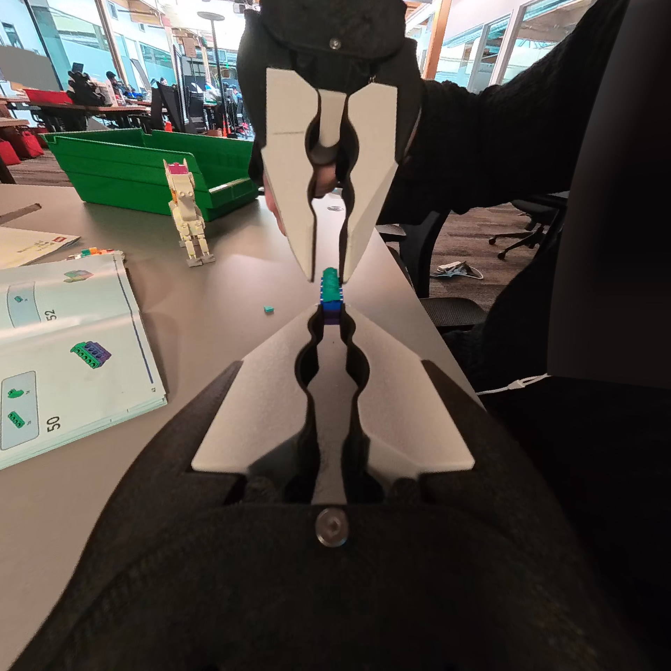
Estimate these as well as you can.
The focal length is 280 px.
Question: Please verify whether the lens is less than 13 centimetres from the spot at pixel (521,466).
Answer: Yes.

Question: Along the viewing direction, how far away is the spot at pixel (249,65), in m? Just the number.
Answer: 0.133

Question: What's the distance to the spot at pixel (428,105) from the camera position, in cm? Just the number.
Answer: 26.1

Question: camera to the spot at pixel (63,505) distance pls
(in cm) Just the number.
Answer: 14.6

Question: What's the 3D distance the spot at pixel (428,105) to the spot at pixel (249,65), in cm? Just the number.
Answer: 20.0

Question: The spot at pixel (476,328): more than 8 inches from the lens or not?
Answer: Yes.

